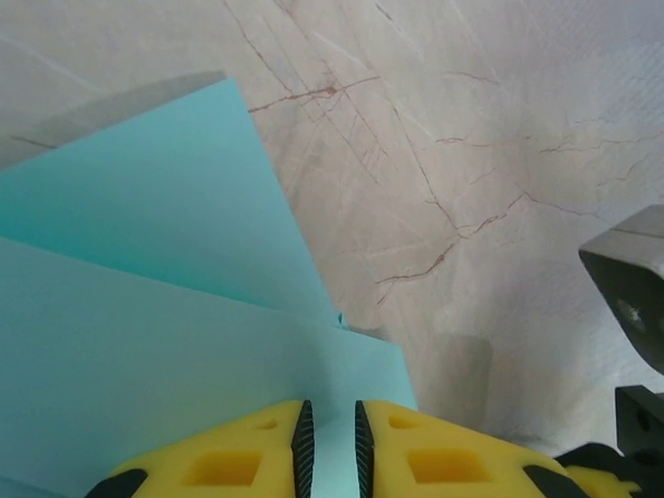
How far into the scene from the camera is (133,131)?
0.217 feet

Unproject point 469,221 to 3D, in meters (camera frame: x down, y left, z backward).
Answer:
(-0.008, -0.039, -0.124)

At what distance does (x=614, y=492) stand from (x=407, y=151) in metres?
0.101

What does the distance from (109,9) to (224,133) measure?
0.077ft

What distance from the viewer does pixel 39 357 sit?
0.060 meters

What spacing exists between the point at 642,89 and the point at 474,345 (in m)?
0.151

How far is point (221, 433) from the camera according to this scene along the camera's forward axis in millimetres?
73

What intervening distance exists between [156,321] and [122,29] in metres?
0.044

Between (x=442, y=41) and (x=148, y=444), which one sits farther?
(x=442, y=41)

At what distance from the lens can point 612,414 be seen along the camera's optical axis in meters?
0.223

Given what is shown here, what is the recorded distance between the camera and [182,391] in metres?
0.073

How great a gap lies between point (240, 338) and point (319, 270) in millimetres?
22

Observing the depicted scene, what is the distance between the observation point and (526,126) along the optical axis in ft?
0.452

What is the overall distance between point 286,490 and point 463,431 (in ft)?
0.101

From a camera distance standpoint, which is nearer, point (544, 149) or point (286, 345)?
point (286, 345)

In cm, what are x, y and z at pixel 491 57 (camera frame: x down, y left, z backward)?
(-5.3, -4.4, -12.2)

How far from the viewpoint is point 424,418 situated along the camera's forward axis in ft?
0.258

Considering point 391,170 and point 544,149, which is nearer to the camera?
point 391,170

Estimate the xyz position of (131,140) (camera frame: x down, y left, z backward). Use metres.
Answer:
(-0.016, 0.030, -0.066)

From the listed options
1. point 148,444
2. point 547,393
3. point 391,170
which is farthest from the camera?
point 547,393

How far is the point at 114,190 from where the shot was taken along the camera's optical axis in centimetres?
6.5

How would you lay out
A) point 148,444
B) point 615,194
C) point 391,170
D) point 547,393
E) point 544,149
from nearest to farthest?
point 148,444 < point 391,170 < point 544,149 < point 547,393 < point 615,194

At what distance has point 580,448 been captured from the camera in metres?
0.128
